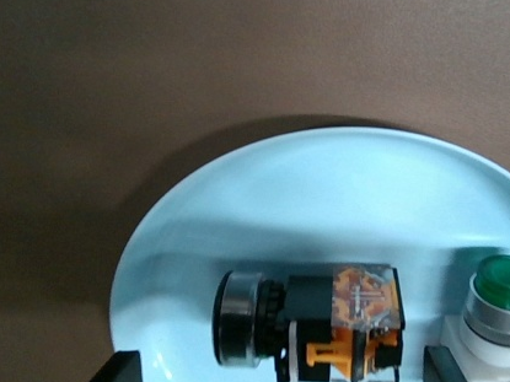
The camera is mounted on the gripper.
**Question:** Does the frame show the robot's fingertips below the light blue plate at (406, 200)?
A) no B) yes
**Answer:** B) yes

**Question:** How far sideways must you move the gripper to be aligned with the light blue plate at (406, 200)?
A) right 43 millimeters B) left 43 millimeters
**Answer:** A) right 43 millimeters

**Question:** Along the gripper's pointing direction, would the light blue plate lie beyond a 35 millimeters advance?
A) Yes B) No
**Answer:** B) No

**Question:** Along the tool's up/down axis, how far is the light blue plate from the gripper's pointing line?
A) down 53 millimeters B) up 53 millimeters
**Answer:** B) up 53 millimeters

